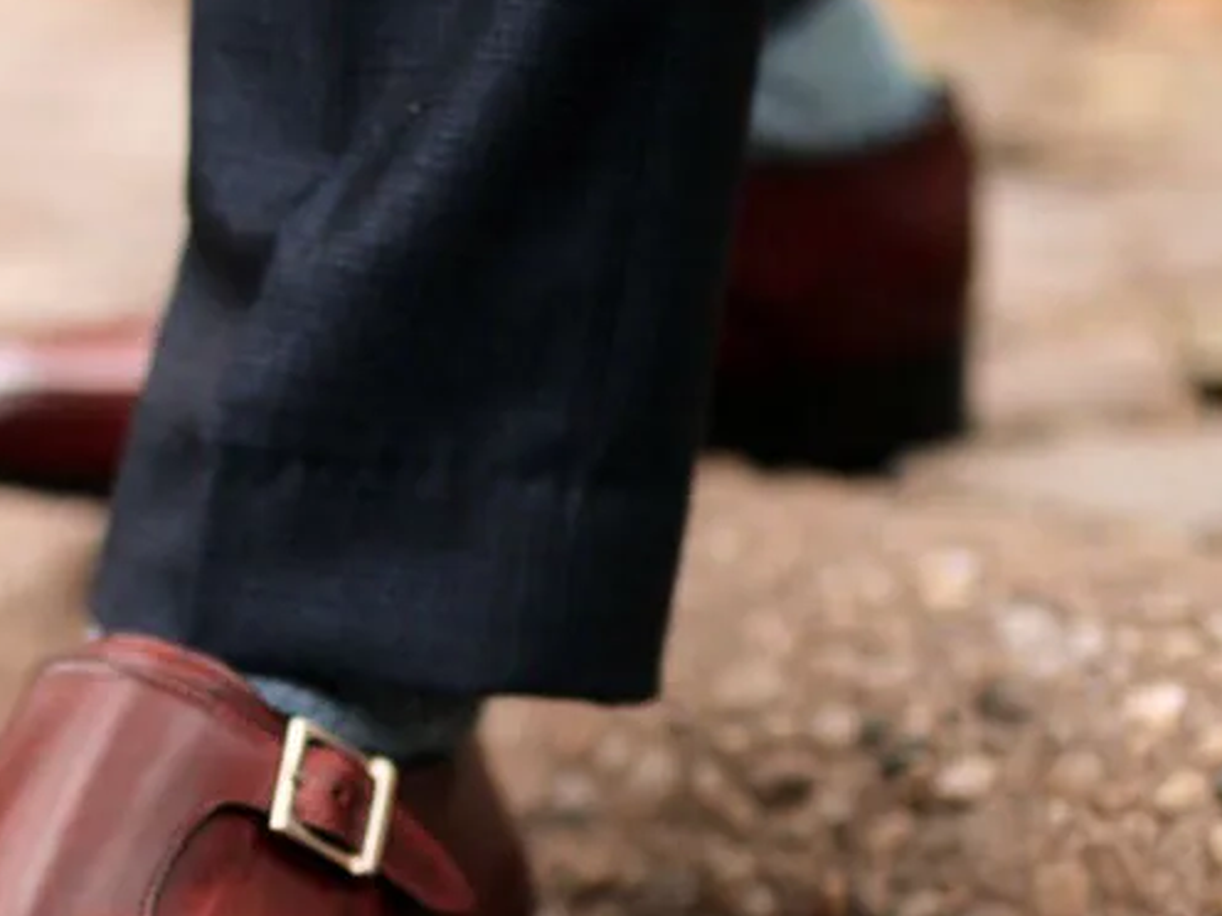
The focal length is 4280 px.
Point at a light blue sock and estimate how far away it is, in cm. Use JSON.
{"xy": [380, 717], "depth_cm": 93.8}
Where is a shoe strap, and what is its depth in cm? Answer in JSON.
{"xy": [124, 845], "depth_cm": 88.6}
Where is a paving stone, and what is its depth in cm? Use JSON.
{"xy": [1201, 478], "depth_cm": 117.1}
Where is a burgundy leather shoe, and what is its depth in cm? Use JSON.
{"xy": [782, 333], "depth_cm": 114.0}
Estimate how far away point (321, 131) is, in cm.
91.8
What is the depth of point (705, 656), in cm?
108.0
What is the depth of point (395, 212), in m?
0.888
